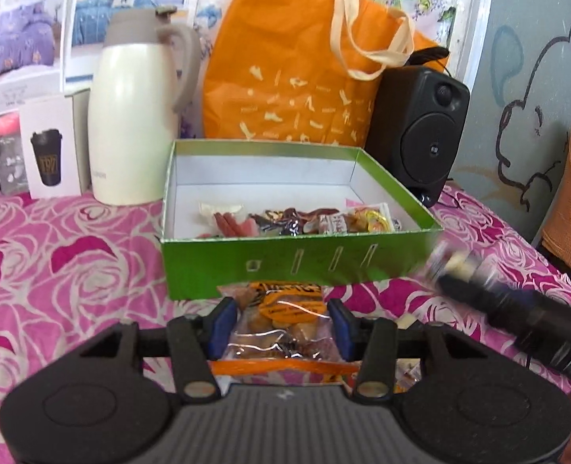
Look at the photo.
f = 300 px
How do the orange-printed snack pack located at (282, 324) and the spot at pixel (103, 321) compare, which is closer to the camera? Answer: The orange-printed snack pack located at (282, 324).
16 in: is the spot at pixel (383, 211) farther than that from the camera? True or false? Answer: False.
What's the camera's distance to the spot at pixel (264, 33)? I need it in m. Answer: Around 0.319 m.
